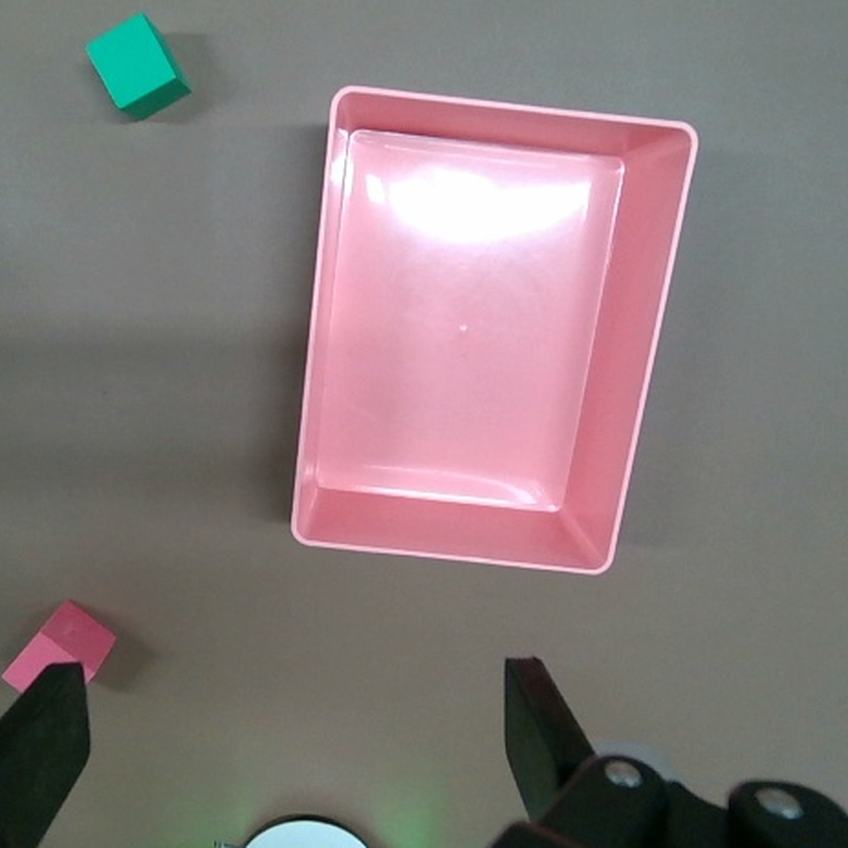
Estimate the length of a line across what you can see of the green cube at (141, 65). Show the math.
Actual size ~ 5.1 cm
Opposite edges: (107, 86), (168, 50)
Apparent size = sqrt((168 - 107)**2 + (86 - 50)**2) = 71 px
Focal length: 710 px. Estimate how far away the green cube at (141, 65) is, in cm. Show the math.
Distance from the camera = focal length * actual size / apparent size = 710 * 5.1 / 71 = 51.0 cm
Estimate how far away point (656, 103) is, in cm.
54.0
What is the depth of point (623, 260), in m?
0.54
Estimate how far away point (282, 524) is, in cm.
63.1
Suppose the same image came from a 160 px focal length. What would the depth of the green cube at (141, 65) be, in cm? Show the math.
Distance from the camera = focal length * actual size / apparent size = 160 * 5.1 / 71 = 11.5 cm
